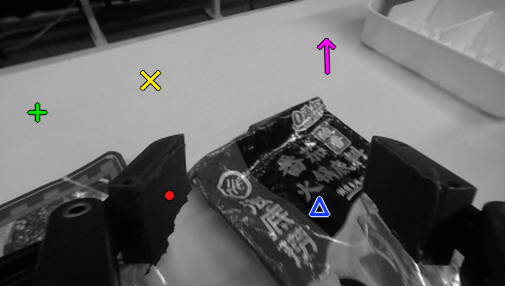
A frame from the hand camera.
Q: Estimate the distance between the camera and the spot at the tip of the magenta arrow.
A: Its depth is about 0.391 m.
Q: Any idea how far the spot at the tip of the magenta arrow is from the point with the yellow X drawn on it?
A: approx 0.262 m
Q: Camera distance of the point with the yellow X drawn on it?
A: Estimated at 0.300 m.
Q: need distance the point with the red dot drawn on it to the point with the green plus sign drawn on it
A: About 0.259 m apart.
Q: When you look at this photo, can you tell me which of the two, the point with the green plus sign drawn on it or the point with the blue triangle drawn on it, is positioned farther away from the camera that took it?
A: Probably the point with the green plus sign drawn on it.
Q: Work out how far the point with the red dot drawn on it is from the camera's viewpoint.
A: About 0.082 m from the camera.
